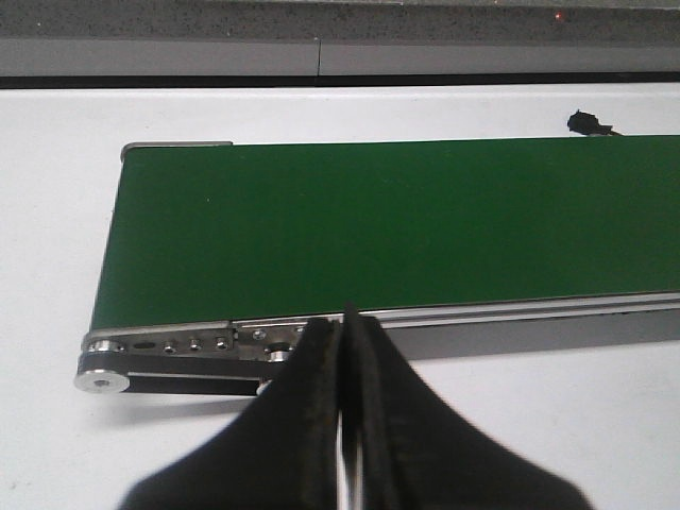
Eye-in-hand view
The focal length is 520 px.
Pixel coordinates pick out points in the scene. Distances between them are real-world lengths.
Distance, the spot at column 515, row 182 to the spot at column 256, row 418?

Approx. 351 millimeters

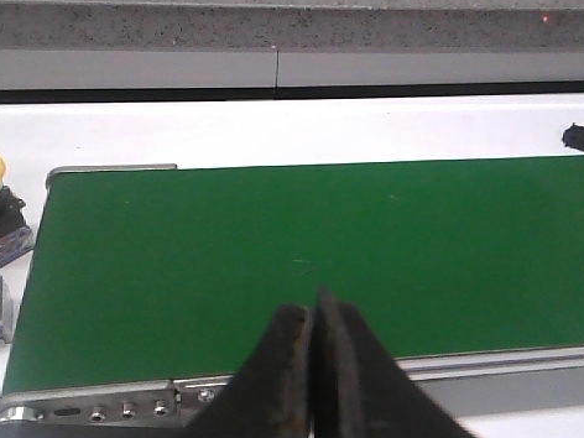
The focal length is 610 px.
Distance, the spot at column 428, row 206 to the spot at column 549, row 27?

Approx. 268 millimeters

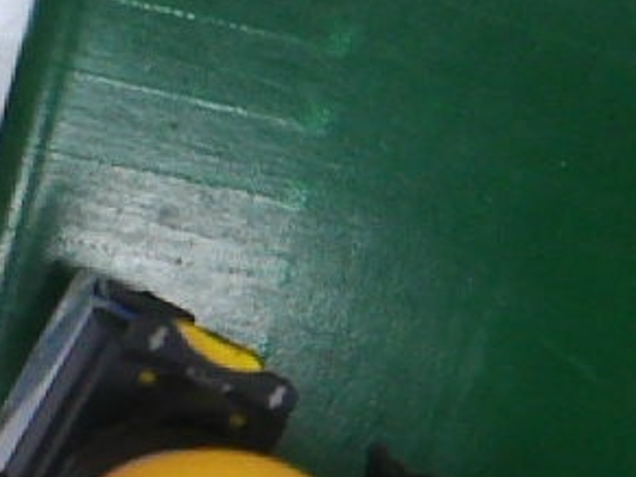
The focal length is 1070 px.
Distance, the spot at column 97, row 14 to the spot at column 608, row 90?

Approx. 100 millimeters

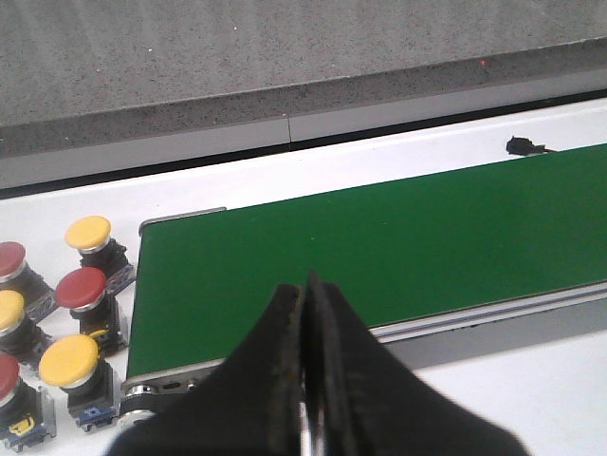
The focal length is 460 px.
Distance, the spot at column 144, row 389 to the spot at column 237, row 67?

Approx. 397 millimeters

